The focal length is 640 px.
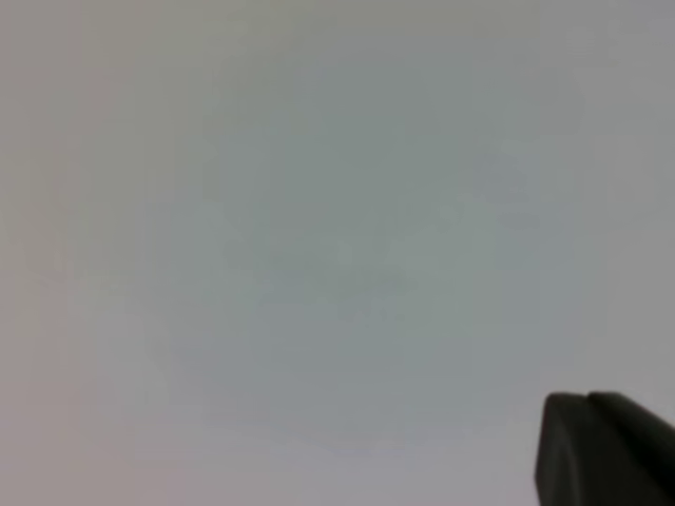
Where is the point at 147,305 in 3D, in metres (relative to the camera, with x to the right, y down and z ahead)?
(-0.125, 0.023, 0.450)

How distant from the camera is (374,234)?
425 millimetres

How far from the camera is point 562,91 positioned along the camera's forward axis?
1.314 ft

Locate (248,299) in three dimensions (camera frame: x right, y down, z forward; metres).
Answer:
(-0.054, 0.019, 0.442)

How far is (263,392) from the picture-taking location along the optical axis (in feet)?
1.514

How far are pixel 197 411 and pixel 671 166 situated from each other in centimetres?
35.9

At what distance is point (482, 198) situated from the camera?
41.6cm

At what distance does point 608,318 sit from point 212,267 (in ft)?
0.874

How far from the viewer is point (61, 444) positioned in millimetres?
480

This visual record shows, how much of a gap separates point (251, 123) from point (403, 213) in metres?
0.114

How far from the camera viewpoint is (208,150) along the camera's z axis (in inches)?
16.53

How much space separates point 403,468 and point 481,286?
15.1 centimetres

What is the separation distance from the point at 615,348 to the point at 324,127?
9.54 inches

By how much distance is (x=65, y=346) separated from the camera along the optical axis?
1.515ft

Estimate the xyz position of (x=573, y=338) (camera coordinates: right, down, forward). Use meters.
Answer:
(0.165, 0.045, 0.432)

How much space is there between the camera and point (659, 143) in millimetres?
402

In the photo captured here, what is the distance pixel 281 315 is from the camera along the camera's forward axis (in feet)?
1.452

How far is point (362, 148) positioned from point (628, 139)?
0.542 feet
